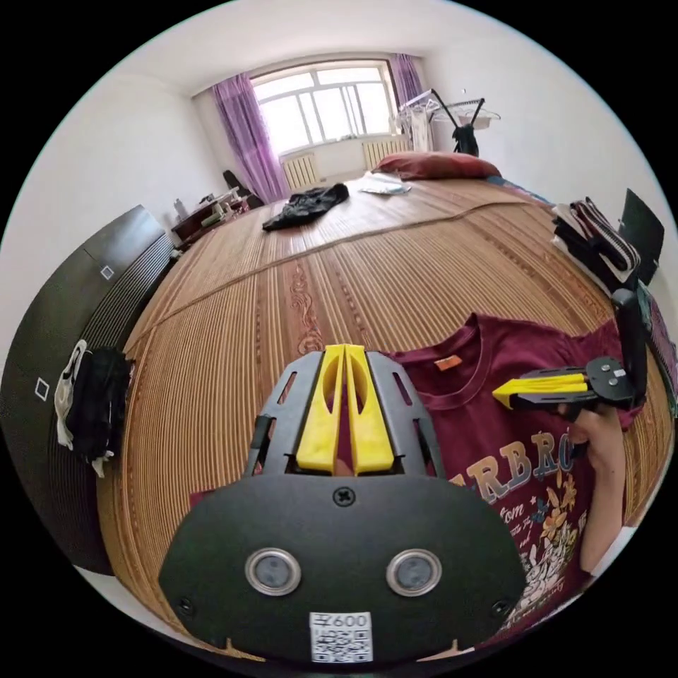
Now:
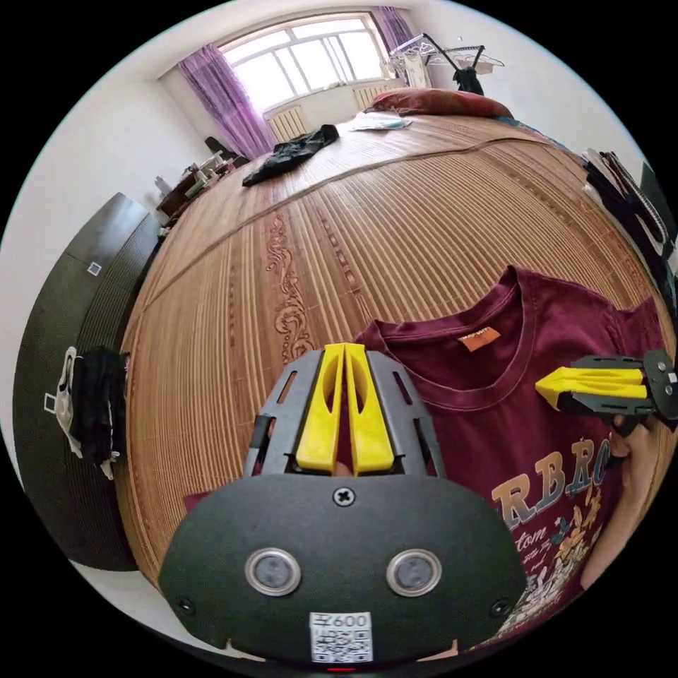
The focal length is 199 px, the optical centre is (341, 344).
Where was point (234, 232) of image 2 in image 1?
[259, 271]
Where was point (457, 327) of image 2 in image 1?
[432, 354]
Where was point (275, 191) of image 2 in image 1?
[294, 241]
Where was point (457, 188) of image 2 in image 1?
[440, 254]
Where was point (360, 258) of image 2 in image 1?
[365, 306]
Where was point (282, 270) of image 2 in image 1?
[303, 308]
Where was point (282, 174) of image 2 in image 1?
[300, 226]
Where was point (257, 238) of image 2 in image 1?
[281, 280]
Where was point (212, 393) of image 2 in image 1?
[235, 399]
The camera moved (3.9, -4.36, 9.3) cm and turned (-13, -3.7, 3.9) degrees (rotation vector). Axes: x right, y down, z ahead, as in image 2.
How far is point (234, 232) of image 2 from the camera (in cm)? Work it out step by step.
Match in image 1: (259, 271)
Lens distortion: too large to triangulate
Depth by eye: about 44.8 cm
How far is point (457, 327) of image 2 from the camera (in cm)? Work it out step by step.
Match in image 1: (432, 354)
Lens distortion: too large to triangulate
Depth by eye: about 20.7 cm
